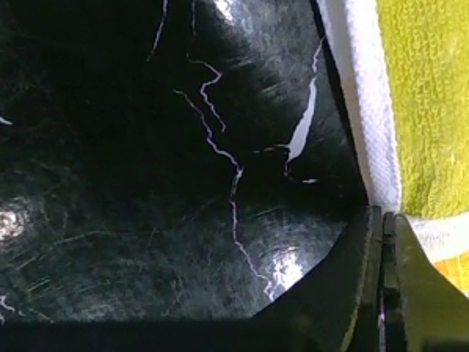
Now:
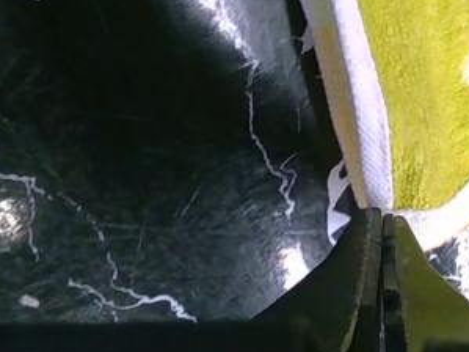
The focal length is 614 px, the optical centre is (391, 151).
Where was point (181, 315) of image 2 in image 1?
out of view
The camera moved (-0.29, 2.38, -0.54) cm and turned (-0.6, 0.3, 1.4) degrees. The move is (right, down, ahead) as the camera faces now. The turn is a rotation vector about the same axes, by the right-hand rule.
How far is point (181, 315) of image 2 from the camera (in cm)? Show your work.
Same point in image 1: out of view, so can't triangulate
Depth ≈ 15.8 cm
